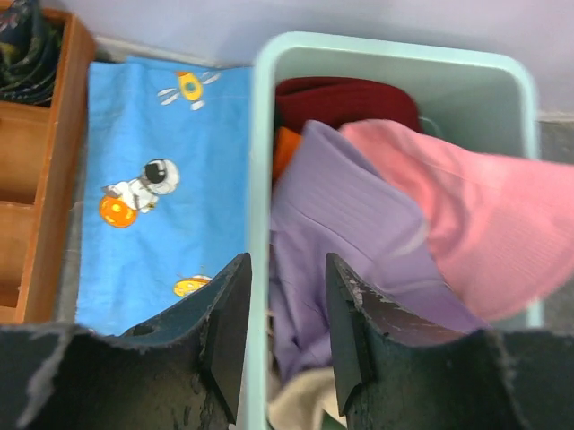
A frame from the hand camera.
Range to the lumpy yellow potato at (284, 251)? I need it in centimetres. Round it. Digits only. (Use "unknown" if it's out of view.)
unknown
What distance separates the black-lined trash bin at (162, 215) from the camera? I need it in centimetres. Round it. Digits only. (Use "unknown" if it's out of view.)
unknown
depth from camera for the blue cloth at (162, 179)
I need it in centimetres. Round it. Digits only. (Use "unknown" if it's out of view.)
35
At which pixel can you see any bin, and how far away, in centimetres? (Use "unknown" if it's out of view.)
(386, 54), 26 cm
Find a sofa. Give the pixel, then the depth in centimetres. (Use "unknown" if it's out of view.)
unknown
